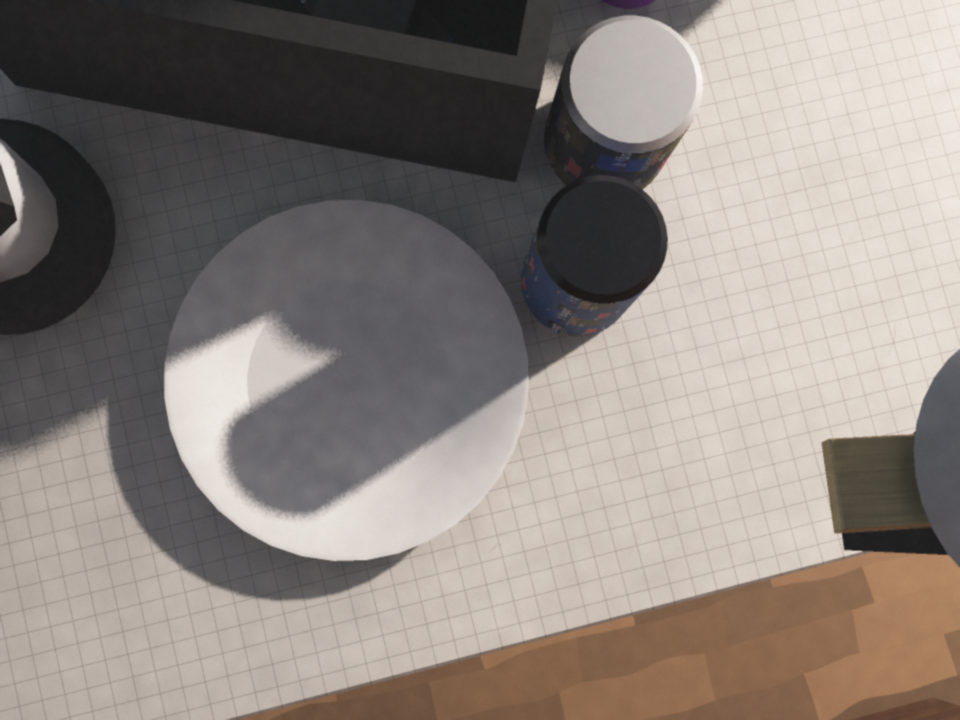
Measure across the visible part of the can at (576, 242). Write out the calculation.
Real span ≈ 6.4 cm
Opposite edges: (543, 211), (637, 298)
Span in the image = √((637 − 543)² + (298 − 211)²) = 128 px
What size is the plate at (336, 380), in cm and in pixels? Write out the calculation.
Real span ≈ 20.4 cm
Opposite edges: (164, 380), (527, 380)
Span in the image = 527 − 164 = 363 px
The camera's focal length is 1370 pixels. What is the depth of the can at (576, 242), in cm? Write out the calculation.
Depth = focal length × real span ÷ span in the image = 1370 × 6.4 ÷ 128 = 68.5 cm
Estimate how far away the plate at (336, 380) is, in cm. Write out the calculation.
Depth = focal length × real span ÷ span in the image = 1370 × 20.4 ÷ 363 = 77.0 cm
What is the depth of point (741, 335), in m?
0.806
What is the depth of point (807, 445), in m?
0.799
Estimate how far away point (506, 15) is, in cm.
82.1
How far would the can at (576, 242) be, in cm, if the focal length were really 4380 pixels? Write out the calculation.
Depth = focal length × real span ÷ span in the image = 4380 × 6.4 ÷ 128 = 219.0 cm
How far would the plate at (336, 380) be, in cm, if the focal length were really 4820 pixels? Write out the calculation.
Depth = focal length × real span ÷ span in the image = 4820 × 20.4 ÷ 363 = 270.9 cm
